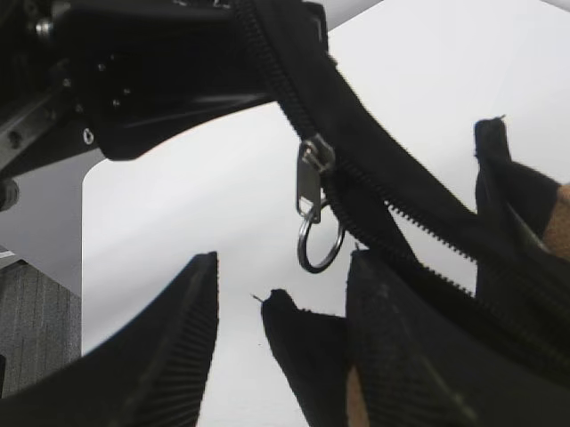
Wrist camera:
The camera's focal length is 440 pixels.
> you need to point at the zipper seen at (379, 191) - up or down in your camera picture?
up
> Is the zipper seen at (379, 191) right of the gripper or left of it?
right
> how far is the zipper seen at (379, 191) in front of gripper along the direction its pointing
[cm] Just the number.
0.5
